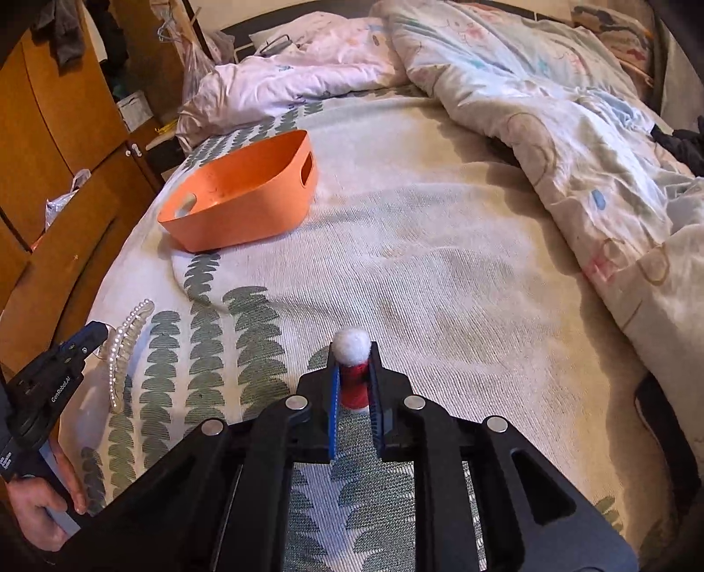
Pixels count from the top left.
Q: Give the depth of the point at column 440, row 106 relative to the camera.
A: Around 46.5 centimeters.
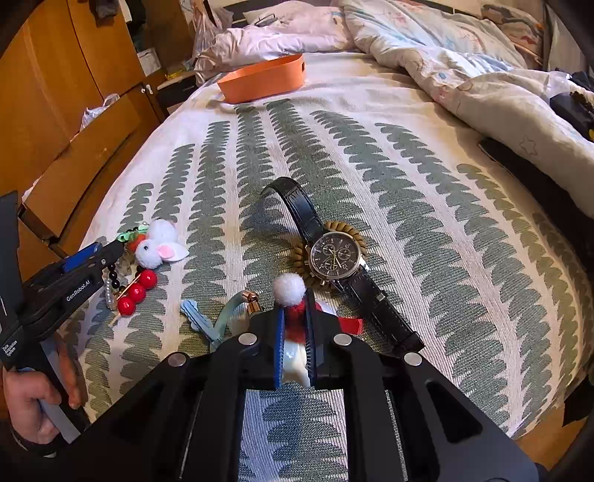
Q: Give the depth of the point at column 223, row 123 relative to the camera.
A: Around 39.9 centimeters.
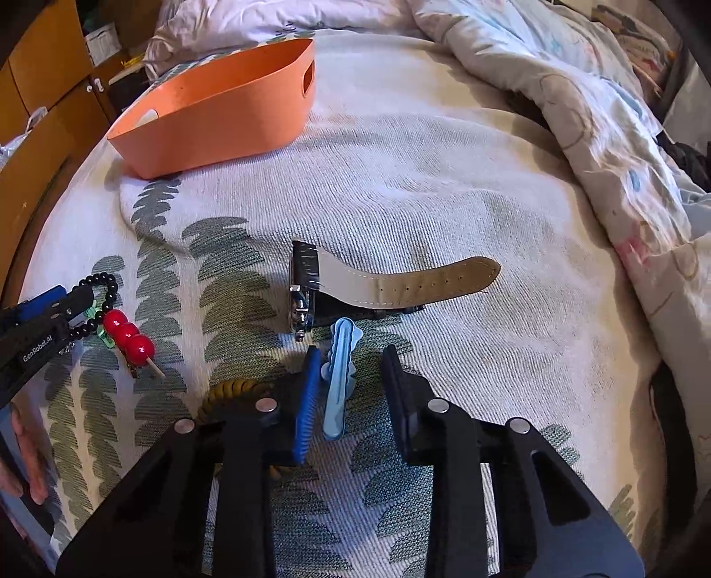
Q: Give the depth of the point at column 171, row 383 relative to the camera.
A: Around 12.4 centimeters.
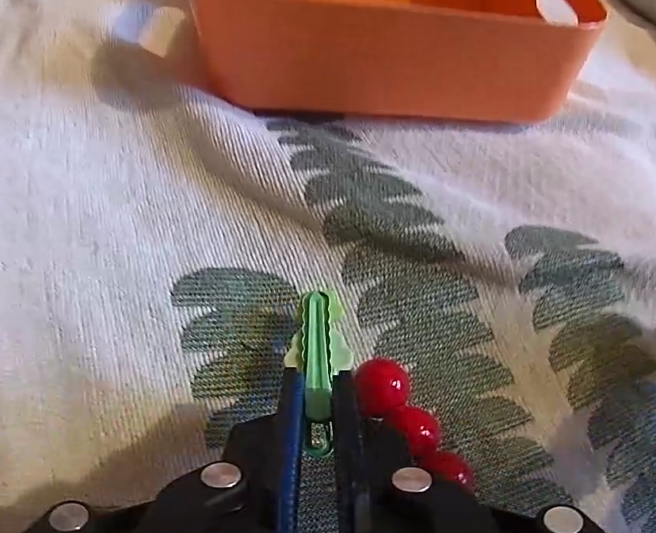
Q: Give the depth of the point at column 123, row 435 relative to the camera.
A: Around 13.0 centimeters.
